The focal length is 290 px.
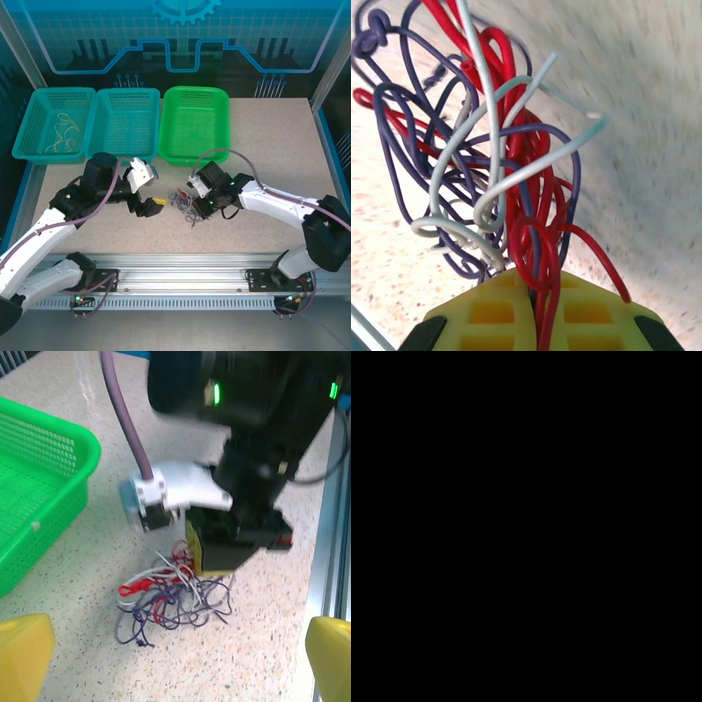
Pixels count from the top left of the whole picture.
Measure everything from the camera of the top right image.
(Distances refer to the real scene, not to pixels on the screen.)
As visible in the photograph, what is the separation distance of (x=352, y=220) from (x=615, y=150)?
0.169 m

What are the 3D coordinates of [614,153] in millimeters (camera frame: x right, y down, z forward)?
(45, -11, 144)

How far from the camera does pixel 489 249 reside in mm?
78

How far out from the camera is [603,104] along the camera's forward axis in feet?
0.473

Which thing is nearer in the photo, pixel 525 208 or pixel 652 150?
pixel 525 208

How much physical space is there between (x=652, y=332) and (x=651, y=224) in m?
0.094

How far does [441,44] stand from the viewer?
0.164 m

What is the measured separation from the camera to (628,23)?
0.456 ft

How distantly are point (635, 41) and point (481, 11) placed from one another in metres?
0.084

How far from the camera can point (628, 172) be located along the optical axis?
0.469ft

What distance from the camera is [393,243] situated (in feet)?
0.589

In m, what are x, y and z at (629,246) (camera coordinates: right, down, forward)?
(0.053, 0.036, 0.145)

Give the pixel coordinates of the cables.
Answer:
(498, 169)

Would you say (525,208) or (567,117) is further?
(567,117)

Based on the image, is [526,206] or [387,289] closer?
[526,206]

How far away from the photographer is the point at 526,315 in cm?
6.3

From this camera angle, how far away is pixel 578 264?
5.97 inches

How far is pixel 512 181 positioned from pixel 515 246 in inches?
0.59
